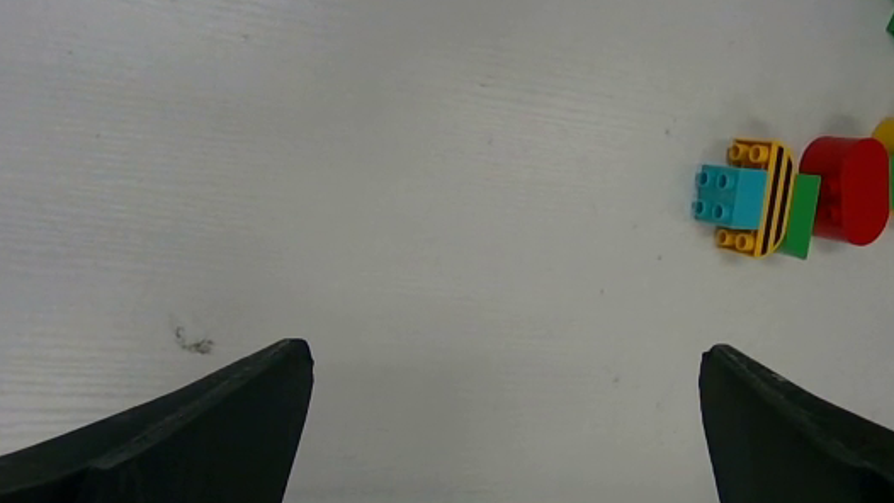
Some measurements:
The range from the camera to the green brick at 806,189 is 0.359 m.
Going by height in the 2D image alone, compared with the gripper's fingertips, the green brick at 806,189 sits higher.
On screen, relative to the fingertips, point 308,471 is lower.
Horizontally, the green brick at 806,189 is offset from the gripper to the right.
